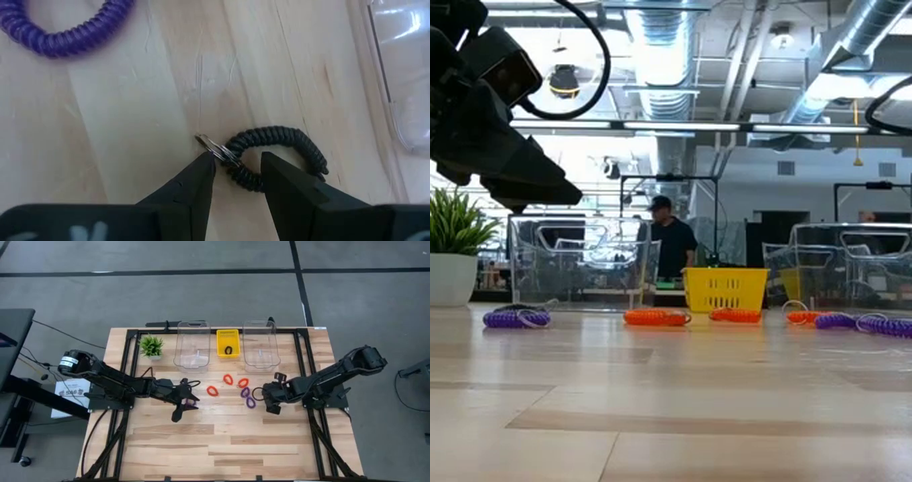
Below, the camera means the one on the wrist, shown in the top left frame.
<question>The black keychain at pixel 274,136: nearer than 40 mm to the end effector's fingertips?</question>
<answer>Yes.</answer>
